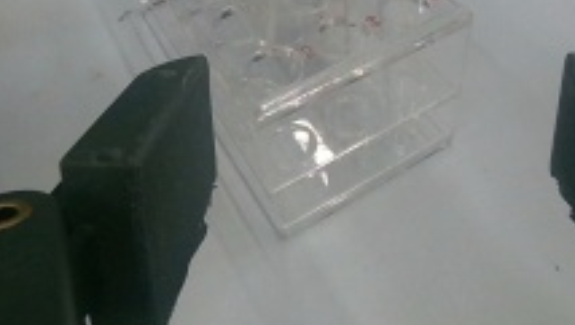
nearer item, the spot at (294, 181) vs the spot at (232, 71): the spot at (232, 71)
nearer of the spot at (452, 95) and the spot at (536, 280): the spot at (536, 280)
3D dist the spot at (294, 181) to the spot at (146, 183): 5.7 inches
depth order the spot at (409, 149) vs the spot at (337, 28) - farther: the spot at (409, 149)
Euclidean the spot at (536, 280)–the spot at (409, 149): 2.7 inches
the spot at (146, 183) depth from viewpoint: 2.9 inches
